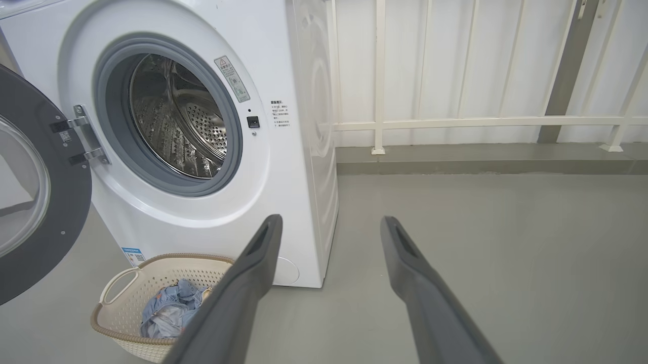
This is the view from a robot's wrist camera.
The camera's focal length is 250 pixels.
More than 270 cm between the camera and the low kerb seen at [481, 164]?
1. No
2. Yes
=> 1.
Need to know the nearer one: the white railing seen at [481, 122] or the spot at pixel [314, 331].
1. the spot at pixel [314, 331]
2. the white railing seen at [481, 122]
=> 1.
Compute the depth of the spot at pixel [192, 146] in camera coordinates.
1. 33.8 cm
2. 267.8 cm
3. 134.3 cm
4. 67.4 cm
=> 4.
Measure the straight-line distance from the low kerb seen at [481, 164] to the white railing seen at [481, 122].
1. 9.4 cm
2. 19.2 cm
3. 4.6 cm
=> 2.
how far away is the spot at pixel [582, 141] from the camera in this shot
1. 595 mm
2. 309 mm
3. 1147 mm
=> 3.
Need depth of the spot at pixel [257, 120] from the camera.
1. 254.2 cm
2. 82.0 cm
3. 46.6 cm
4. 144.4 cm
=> 3.
